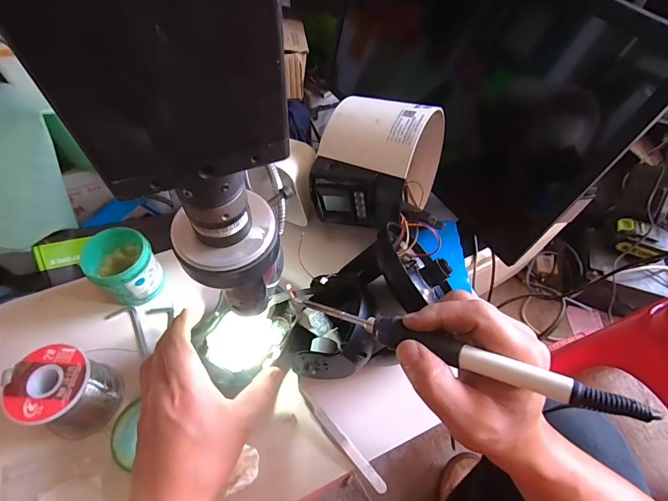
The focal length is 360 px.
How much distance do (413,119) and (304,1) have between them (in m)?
0.689

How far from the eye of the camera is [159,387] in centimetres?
27.3

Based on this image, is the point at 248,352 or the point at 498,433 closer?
the point at 498,433

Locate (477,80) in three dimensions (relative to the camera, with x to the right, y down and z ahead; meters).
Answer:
(0.550, -0.651, 1.386)

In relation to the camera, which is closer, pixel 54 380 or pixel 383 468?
pixel 54 380

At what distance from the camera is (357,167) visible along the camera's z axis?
0.374 m

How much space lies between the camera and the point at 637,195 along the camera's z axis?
852 mm

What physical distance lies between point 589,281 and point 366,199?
725 mm

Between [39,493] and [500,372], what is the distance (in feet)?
1.253

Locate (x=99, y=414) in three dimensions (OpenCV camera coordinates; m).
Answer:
(-0.218, 0.153, 0.338)

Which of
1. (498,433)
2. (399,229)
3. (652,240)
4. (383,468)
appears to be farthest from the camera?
(652,240)

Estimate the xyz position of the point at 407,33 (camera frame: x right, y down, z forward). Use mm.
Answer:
(194, -578, 966)

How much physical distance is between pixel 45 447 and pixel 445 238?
0.461 m

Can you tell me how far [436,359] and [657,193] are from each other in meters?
0.917

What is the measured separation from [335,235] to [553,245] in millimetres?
739

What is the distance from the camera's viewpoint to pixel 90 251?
370mm

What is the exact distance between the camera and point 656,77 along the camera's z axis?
0.572m

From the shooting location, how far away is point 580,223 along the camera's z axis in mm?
872

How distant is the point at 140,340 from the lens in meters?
0.382

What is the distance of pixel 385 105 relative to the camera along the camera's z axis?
385 millimetres

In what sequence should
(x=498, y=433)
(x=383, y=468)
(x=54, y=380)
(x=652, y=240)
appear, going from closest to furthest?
1. (x=498, y=433)
2. (x=54, y=380)
3. (x=383, y=468)
4. (x=652, y=240)

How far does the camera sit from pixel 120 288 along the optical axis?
364 mm

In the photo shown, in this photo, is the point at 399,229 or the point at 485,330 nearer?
the point at 485,330
